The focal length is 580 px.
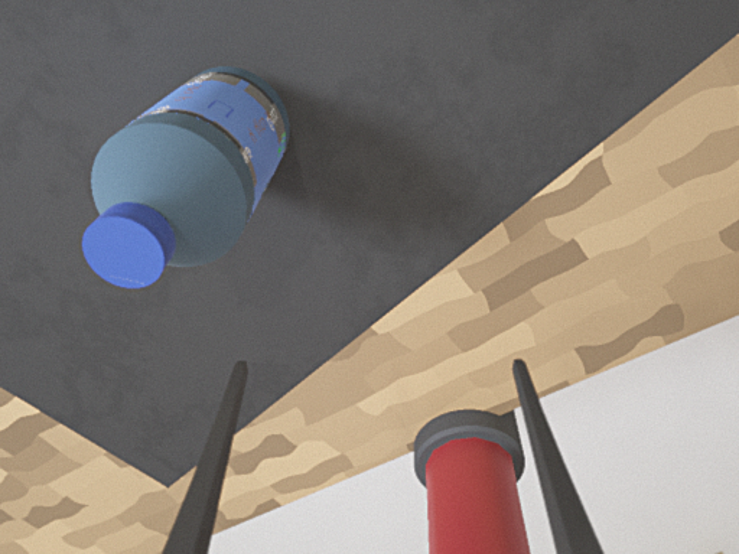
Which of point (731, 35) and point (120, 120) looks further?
point (120, 120)

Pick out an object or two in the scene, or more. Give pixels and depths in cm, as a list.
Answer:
- bottle [185,176]: 23.3 cm

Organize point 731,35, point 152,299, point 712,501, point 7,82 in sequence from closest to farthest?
point 731,35 → point 7,82 → point 152,299 → point 712,501

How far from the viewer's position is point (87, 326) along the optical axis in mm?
439

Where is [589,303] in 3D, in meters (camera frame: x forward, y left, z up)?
(0.407, -0.154, -0.019)

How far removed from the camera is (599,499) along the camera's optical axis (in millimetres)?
1850

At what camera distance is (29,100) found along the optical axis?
1.153 ft

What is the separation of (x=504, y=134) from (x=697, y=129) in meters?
0.11

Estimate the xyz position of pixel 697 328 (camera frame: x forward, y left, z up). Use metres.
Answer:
(0.413, -0.233, -0.036)

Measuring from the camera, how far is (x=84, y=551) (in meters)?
0.59

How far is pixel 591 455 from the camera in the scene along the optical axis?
174.9 cm

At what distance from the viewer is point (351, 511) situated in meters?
1.94

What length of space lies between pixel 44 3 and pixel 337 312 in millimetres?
256

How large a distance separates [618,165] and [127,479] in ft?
1.58

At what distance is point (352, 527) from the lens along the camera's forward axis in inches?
78.20

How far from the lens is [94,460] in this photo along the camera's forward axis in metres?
0.52

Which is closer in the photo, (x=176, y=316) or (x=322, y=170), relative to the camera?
(x=322, y=170)

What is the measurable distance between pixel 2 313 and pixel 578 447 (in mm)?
1652
